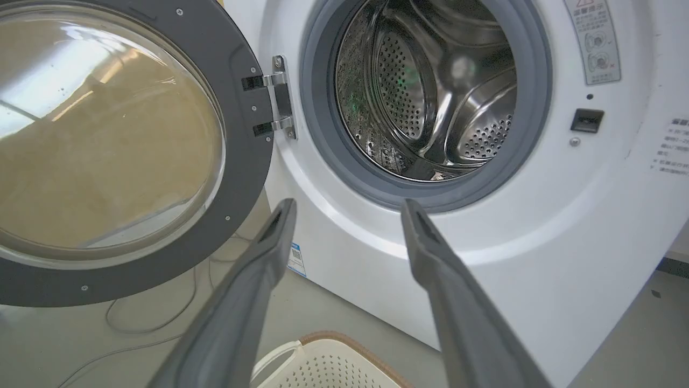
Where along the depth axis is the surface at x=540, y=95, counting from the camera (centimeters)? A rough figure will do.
25
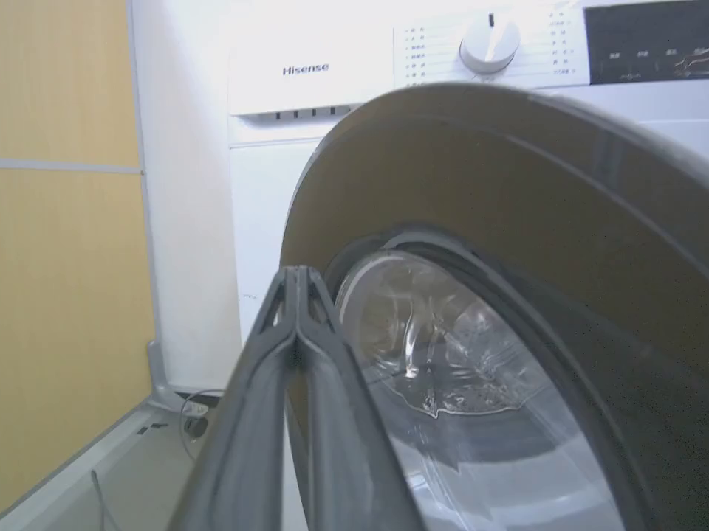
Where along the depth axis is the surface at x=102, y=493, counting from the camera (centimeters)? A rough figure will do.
78
